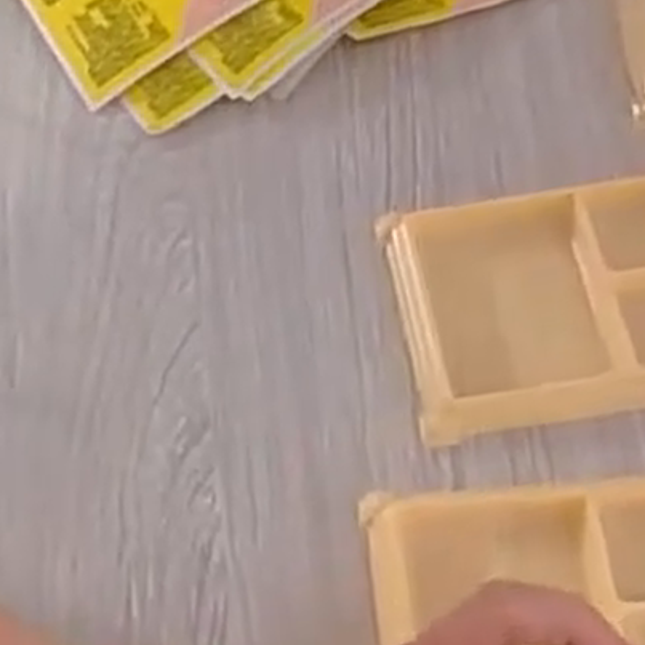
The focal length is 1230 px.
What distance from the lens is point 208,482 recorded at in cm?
37.7

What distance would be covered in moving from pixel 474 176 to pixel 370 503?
0.13 m

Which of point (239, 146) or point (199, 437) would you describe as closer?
point (199, 437)

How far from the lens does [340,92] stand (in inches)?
17.06

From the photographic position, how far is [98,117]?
1.425ft

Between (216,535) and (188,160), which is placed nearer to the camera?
(216,535)

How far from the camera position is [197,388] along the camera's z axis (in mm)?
387

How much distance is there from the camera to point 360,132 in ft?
1.40

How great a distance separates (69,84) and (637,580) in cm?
25.3

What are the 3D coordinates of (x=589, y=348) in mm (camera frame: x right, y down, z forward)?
(83, 7, 391)

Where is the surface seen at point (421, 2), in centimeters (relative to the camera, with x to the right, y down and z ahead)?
(3.7, -11.8, 44.8)

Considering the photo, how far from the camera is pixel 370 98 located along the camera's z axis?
1.421 feet

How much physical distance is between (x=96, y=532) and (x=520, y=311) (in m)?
0.15

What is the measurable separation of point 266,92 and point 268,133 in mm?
15

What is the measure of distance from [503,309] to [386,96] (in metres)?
0.09

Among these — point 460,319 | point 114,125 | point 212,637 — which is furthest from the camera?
point 114,125

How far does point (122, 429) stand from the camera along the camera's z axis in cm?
38.4

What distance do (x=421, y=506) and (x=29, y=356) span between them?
0.13 metres

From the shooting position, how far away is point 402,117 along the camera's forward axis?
1.420 ft

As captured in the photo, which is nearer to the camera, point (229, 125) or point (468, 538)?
point (468, 538)

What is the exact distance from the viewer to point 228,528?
0.37 metres

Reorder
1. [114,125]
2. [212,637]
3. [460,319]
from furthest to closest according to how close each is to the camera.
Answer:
[114,125] > [460,319] > [212,637]

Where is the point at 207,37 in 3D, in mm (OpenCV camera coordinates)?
(-41, -102, 433)
